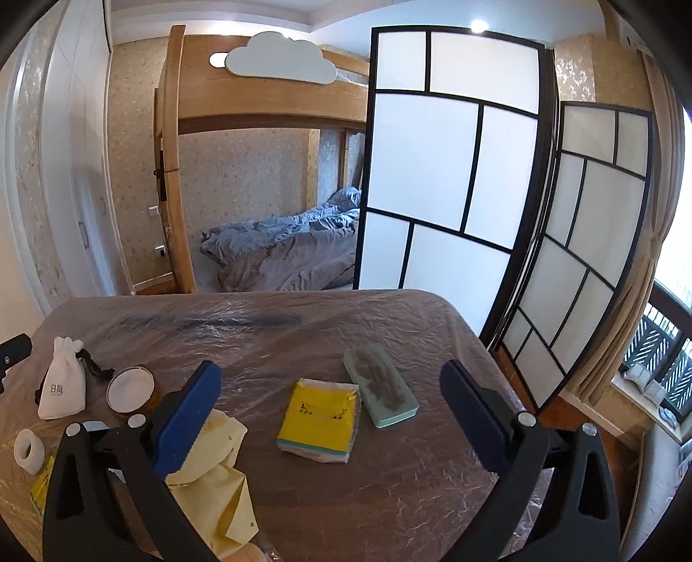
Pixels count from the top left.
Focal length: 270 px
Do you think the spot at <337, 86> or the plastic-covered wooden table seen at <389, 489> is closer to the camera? The plastic-covered wooden table seen at <389, 489>
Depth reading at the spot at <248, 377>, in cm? 24 cm
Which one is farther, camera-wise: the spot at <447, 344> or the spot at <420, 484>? The spot at <447, 344>
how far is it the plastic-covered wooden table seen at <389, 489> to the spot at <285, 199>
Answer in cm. 285 cm
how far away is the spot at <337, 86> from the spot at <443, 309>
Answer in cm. 130 cm
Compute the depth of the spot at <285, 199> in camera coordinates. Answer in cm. 271 cm
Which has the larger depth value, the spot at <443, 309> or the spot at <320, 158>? The spot at <320, 158>
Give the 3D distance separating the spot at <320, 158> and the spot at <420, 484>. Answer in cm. 293 cm
